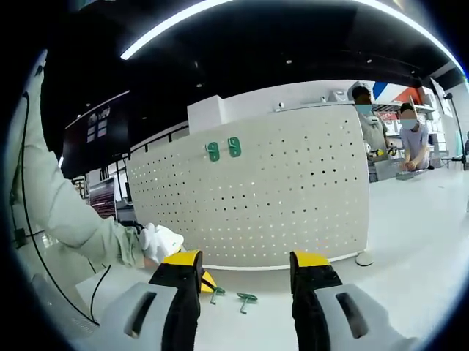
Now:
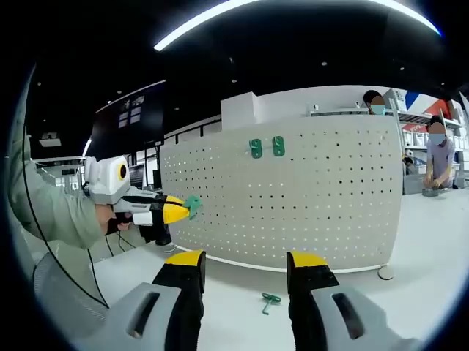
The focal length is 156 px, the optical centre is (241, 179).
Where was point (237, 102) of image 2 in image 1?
[203, 107]
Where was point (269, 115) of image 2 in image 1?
[235, 117]
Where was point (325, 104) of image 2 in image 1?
[290, 101]
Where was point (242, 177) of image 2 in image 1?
[202, 181]
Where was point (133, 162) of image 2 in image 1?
[104, 177]
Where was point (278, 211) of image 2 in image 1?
[244, 211]
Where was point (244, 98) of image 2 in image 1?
[210, 102]
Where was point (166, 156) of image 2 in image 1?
[132, 167]
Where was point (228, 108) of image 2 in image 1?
[194, 113]
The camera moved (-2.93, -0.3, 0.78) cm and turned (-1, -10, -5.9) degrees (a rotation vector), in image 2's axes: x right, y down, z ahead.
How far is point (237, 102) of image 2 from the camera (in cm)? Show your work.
In image 1: (203, 107)
Lens distortion: too large to triangulate
Depth by eye ≈ 281.6 cm
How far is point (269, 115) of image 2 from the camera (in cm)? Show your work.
In image 1: (235, 117)
Lens distortion: too large to triangulate
Depth by eye ≈ 275.2 cm
